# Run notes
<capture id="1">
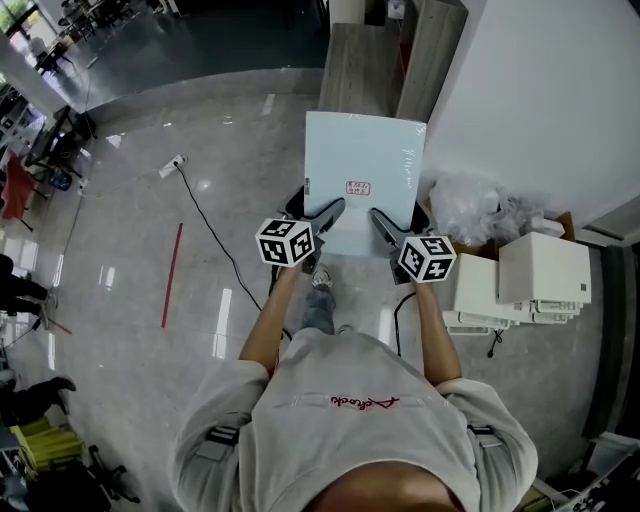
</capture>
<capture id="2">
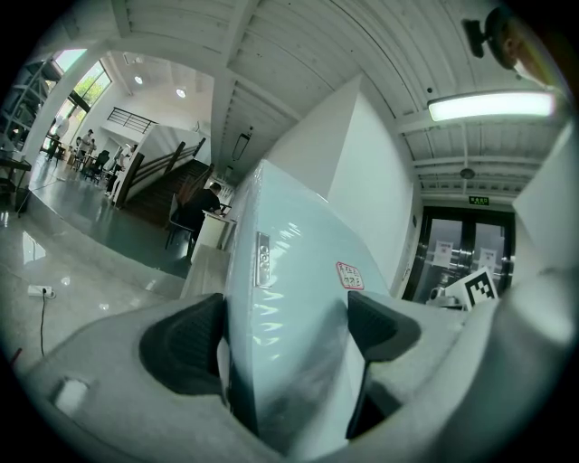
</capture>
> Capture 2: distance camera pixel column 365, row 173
800 millimetres
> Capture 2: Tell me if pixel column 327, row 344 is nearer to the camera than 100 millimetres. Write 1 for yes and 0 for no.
1
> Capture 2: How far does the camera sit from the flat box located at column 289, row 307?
67 millimetres
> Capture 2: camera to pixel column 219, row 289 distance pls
632 millimetres
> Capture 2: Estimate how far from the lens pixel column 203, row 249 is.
1149 millimetres
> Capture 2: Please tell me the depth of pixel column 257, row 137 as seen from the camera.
2563 millimetres
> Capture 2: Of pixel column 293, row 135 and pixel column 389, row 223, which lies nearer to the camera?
pixel column 389, row 223
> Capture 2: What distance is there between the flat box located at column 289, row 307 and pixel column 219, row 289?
726 millimetres
